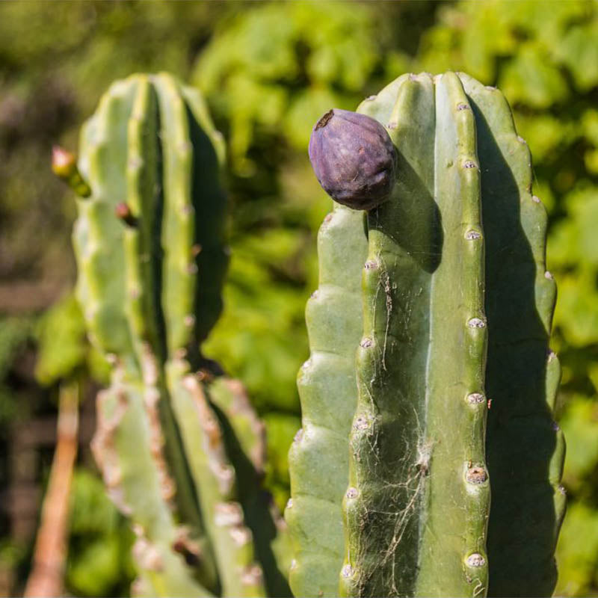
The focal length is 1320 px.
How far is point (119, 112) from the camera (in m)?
0.76
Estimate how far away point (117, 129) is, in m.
0.76
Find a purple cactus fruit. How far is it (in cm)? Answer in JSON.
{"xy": [353, 158], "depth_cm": 54.5}
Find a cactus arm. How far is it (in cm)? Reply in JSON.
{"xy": [130, 285], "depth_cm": 73.5}
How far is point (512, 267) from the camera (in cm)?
58.9
